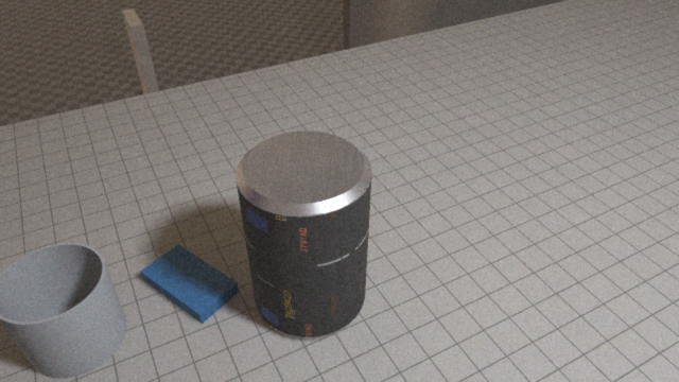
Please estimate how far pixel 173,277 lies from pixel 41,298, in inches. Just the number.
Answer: 3
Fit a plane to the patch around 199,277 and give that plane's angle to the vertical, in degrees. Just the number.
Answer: 90
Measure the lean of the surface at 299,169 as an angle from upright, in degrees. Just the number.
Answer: 90
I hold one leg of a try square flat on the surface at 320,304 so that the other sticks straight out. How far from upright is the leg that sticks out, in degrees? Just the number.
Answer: 90
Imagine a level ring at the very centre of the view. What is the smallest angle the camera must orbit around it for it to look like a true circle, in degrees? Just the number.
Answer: 51
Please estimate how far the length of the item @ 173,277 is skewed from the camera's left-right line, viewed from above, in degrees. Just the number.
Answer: 37
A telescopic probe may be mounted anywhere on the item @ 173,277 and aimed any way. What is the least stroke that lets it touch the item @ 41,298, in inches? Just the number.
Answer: 1
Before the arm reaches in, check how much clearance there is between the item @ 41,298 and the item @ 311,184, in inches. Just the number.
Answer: 3
